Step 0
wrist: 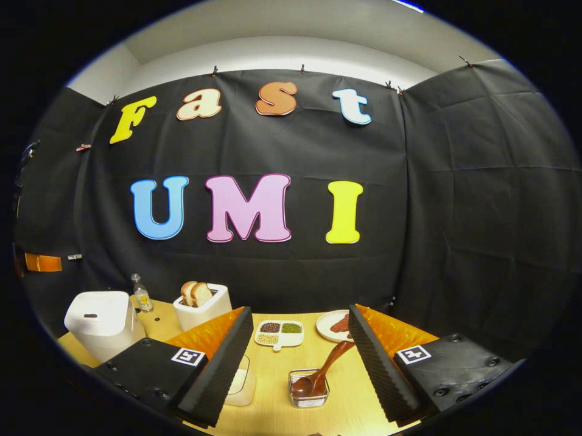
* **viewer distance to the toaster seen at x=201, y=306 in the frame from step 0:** 47 cm
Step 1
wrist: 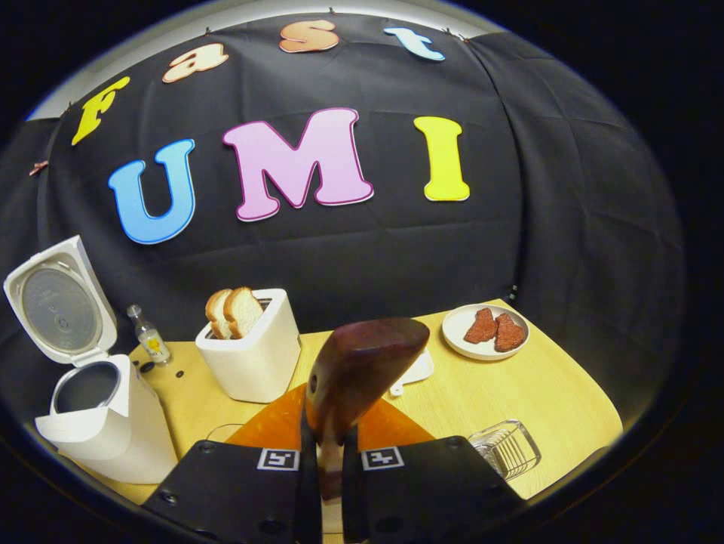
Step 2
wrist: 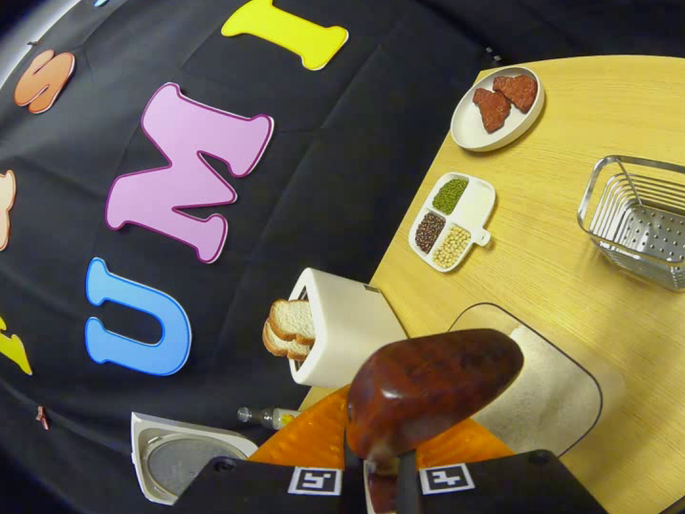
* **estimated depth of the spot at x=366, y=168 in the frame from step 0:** 82 cm
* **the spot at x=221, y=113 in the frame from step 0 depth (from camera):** 75 cm
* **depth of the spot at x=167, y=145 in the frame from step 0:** 72 cm
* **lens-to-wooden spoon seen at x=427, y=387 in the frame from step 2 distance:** 7 cm
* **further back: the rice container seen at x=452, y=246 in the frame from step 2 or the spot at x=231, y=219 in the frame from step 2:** The spot at x=231, y=219 in the frame from step 2
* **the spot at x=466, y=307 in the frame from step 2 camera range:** 39 cm
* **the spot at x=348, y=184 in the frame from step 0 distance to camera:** 81 cm
